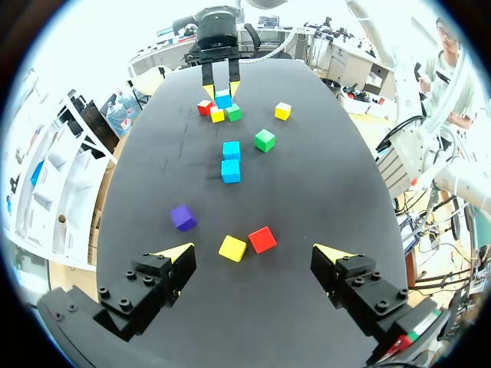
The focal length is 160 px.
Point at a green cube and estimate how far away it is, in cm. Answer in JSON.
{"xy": [265, 139], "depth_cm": 30.1}
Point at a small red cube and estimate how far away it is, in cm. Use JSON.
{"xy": [263, 241], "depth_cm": 21.7}
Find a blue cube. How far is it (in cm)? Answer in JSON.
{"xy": [231, 168], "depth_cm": 27.4}
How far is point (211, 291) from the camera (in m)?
0.207
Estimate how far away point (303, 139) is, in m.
0.339
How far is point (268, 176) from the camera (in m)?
0.298
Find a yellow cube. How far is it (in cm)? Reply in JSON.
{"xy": [232, 248], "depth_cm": 21.2}
